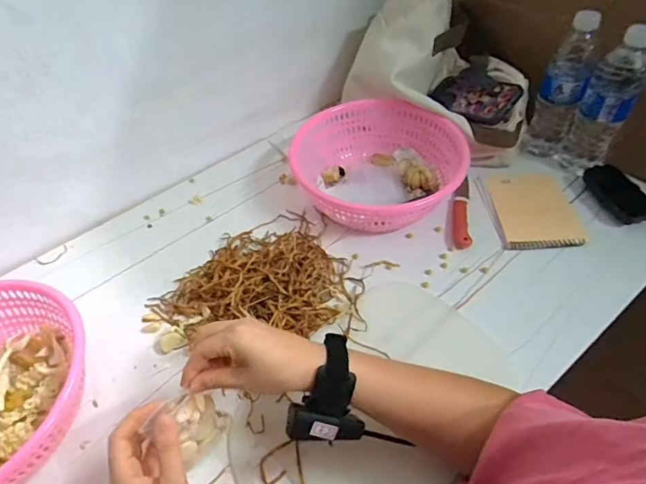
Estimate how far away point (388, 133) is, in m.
0.623
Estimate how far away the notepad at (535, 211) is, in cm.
65.5
